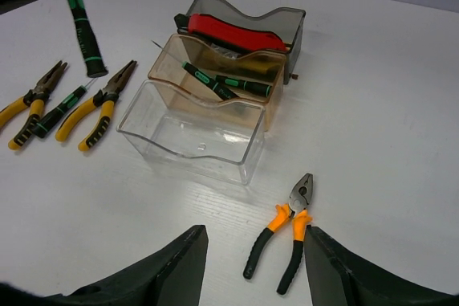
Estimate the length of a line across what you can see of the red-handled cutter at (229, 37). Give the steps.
Actual size ≈ 3.2 cm
Edges: (227, 48), (233, 25)
Size in the image = sqrt((233 - 227)^2 + (48 - 25)^2) = 24 px
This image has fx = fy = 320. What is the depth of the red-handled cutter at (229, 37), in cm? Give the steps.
Distance = focal length * actual size / size in the image = 320 * 3.2 / 24 = 42.7 cm
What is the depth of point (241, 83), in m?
0.435
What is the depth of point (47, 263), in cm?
37.0
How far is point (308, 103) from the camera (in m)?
0.434
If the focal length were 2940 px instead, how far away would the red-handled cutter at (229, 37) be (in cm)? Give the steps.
Distance = focal length * actual size / size in the image = 2940 * 3.2 / 24 = 392.0 cm
